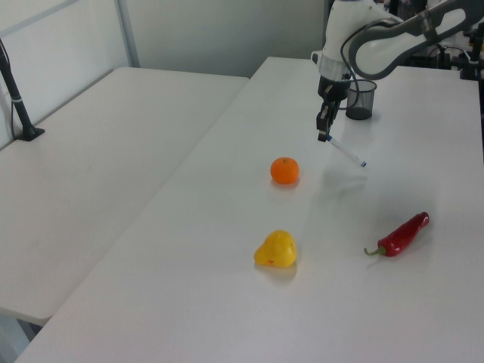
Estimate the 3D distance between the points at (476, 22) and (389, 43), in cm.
15.2
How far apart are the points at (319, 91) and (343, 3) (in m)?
0.215
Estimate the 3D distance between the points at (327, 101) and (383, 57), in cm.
22.0
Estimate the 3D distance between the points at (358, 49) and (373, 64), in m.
0.043
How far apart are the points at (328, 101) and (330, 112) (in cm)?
2.9
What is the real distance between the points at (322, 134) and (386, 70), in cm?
28.9
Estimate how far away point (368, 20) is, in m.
0.982
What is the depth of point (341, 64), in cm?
103.6
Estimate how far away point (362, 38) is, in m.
0.915
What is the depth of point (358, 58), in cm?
92.4
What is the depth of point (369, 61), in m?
0.914
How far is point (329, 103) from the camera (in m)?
1.105
